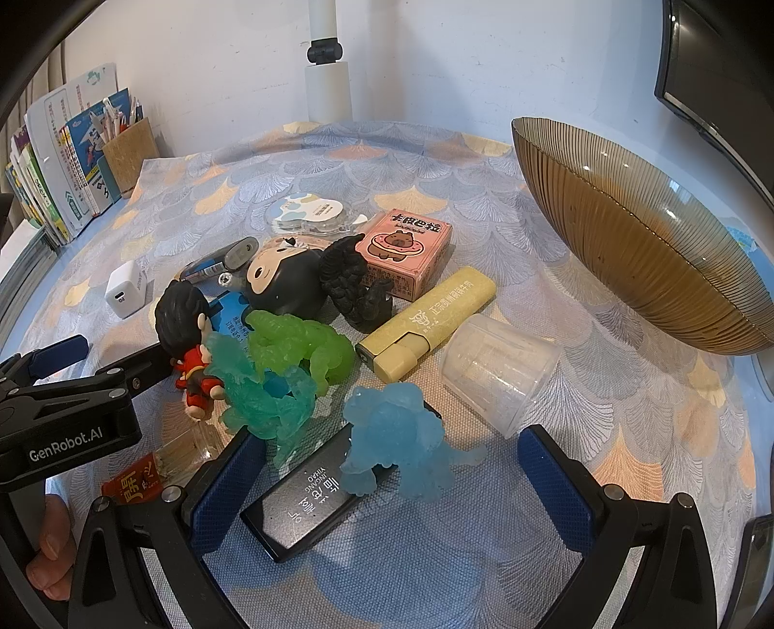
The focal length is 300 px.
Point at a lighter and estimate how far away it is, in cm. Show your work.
Pixel: (427, 321)
Endpoints: (414, 302), (444, 342)
Size in pixels = √((444 - 414)² + (342 - 302)²) = 50 px
Real size ≈ 2.3 cm
Distance from the camera = focal length · real size / size in pixels = 300 · 2.3 / 50 = 13.8 cm
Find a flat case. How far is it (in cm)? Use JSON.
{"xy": [302, 502], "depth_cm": 8.7}
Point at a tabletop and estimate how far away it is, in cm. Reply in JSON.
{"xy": [628, 411], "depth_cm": 11.3}
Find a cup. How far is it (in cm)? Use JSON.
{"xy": [500, 370], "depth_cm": 13.0}
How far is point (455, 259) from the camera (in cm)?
17.6
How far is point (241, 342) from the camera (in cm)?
12.3
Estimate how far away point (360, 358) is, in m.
0.134
